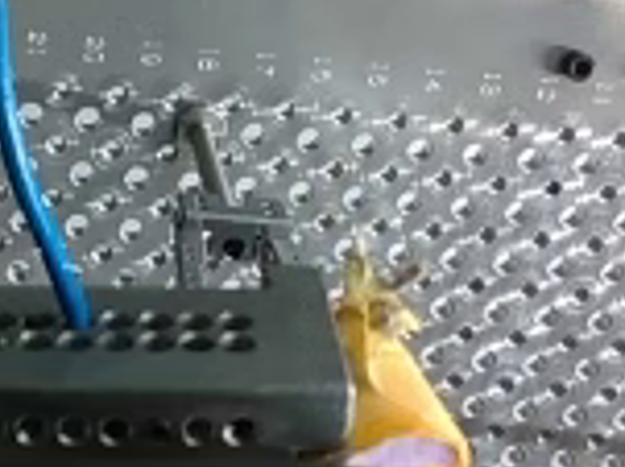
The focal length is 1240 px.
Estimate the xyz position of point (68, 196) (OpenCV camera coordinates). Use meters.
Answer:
(-0.087, -0.014, 0.440)

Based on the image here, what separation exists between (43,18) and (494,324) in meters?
0.203

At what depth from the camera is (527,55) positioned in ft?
1.472

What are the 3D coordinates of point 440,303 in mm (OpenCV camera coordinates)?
(47, 27, 479)

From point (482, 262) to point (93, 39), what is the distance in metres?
0.166

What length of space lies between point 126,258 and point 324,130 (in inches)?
3.41

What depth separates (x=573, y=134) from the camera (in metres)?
0.462

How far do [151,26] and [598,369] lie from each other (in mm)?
218

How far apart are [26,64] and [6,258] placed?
7.4 cm

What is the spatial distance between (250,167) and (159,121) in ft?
0.122

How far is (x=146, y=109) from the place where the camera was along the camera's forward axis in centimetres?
43.3

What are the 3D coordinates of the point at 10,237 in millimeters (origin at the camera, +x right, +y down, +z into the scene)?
(-110, 1, 444)

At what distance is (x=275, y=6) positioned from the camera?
0.427m

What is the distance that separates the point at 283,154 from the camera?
1.464 ft

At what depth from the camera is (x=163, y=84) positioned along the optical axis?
43.0 cm

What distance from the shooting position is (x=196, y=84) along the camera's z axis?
433 mm

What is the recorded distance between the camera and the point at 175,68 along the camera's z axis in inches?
16.88

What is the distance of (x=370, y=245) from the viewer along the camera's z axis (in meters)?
0.467
